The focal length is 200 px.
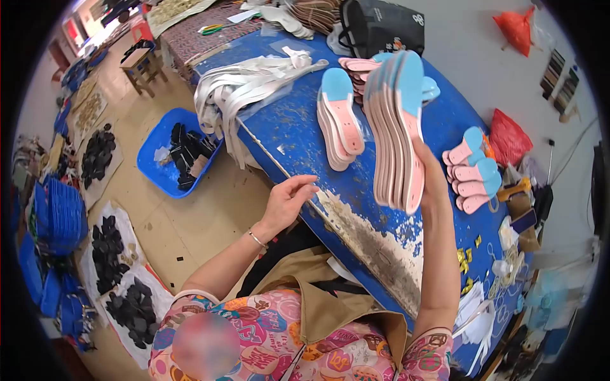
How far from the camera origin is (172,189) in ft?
3.24

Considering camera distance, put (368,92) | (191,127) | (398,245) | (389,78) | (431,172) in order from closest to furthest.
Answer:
(389,78) < (431,172) < (368,92) < (398,245) < (191,127)

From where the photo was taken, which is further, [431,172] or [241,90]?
[241,90]

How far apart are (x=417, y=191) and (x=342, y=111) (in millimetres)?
273

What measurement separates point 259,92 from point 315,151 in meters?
0.24

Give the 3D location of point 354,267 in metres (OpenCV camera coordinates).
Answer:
(0.126, 0.210, 0.495)

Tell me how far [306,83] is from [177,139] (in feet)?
3.38

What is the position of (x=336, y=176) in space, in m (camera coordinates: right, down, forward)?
(0.069, -0.034, 0.480)

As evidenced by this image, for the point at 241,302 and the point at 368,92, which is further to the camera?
the point at 368,92

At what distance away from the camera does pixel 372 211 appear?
46.5 centimetres

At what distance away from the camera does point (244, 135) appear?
1.730 feet

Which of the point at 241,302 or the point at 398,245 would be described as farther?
the point at 398,245

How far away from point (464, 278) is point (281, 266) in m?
0.60

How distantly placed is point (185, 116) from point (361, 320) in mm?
1509

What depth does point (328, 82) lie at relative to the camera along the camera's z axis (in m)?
0.43

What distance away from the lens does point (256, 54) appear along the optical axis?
1.912ft

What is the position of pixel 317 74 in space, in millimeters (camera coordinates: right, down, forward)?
(28, -390, 570)

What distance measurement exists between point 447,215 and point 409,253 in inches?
9.28

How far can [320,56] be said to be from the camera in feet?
1.94

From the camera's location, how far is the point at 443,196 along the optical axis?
0.25 m

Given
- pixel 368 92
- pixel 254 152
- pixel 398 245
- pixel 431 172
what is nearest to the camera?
pixel 431 172

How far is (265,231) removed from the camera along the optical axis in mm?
337

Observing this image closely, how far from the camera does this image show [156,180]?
1.00m
